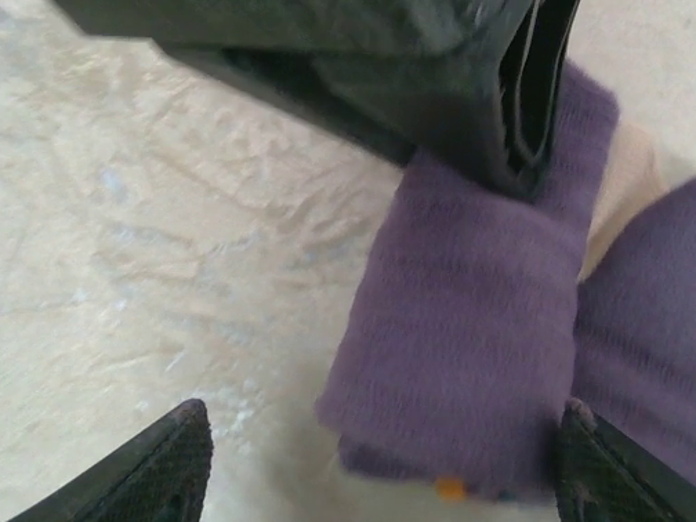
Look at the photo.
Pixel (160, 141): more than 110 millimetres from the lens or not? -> yes
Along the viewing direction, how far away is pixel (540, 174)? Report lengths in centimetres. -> around 11.5 centimetres
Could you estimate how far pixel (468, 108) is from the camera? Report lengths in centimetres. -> around 6.4 centimetres
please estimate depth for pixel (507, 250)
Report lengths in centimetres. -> around 10.3 centimetres
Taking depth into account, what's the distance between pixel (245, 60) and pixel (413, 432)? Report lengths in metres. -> around 0.068 metres
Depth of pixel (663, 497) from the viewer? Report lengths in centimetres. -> around 6.2 centimetres
